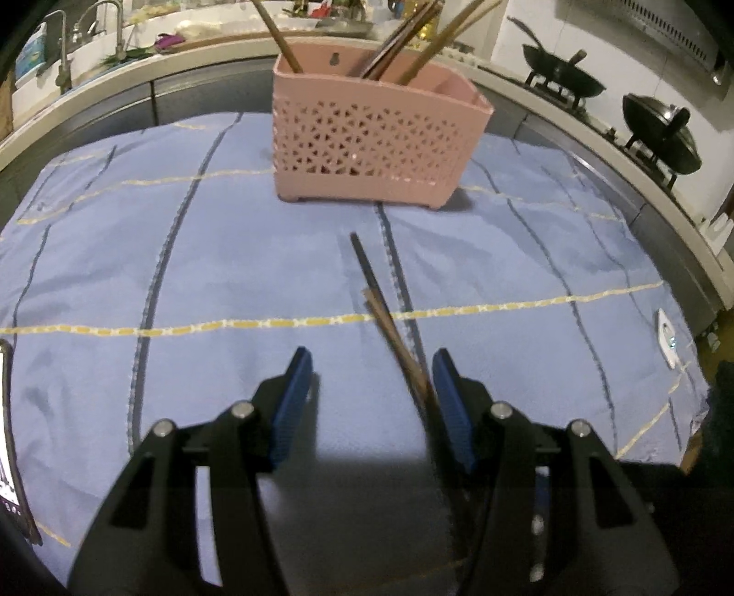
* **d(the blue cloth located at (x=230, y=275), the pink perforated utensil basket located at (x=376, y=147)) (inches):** 5.3
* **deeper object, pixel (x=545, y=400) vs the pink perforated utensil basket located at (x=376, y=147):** pink perforated utensil basket located at (x=376, y=147)
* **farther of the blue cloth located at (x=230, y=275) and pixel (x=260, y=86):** pixel (x=260, y=86)
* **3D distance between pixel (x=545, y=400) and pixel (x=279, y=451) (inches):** 6.8
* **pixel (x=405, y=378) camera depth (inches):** 5.9
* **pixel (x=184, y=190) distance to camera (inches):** 7.8
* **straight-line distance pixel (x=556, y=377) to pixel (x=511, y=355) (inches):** 1.8
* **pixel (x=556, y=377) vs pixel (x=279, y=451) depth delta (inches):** 3.8
